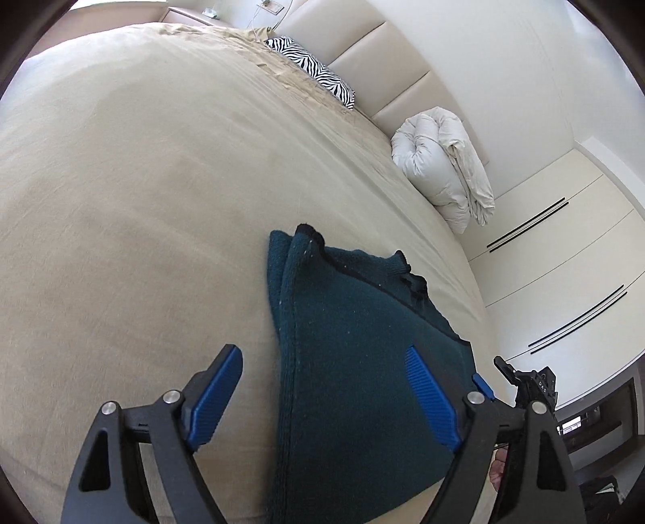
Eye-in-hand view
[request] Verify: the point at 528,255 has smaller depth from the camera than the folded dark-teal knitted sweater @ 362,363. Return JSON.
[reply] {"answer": false}
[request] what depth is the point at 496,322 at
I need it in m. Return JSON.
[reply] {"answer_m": 1.540}
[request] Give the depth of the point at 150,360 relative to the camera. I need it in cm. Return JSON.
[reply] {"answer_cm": 9.0}
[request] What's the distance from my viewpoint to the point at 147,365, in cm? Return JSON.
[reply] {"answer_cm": 8.8}
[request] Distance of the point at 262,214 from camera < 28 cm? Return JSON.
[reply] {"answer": true}
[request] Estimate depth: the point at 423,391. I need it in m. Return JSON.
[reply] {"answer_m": 0.084}
